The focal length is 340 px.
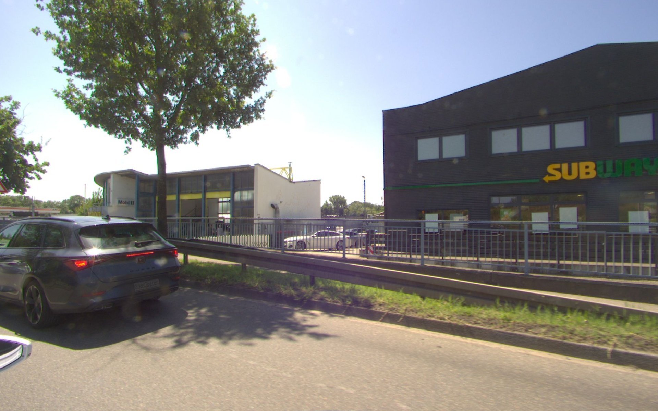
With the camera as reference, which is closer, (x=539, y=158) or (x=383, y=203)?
(x=539, y=158)

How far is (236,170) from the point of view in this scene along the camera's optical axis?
26.8 metres

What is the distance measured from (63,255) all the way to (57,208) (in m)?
80.8

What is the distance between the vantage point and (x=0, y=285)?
4.99m

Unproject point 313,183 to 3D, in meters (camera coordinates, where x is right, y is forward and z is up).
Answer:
(-1.64, 34.46, 2.76)

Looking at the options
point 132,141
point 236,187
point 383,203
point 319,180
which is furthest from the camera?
point 319,180

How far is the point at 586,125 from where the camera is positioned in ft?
44.4

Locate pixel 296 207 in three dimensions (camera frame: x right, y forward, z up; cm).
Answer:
(-308, 3133, 42)

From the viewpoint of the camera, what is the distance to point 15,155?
14.4 meters

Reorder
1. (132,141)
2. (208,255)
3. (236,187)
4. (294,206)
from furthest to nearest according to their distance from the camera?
(294,206) → (236,187) → (132,141) → (208,255)

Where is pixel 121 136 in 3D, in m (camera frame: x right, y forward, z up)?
(-6.13, 9.91, 2.14)

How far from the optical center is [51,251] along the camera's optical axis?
448 centimetres

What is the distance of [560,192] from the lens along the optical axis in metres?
13.9

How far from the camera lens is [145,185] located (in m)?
32.7

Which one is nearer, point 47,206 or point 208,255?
point 208,255

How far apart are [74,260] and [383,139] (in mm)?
14939

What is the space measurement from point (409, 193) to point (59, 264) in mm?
14433

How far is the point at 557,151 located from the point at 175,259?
1511 centimetres

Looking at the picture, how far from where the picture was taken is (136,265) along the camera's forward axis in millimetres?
4578

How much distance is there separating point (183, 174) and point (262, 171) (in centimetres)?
760

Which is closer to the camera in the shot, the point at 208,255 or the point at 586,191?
the point at 208,255

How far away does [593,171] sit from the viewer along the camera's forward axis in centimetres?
1326

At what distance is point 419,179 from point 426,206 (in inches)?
51.1
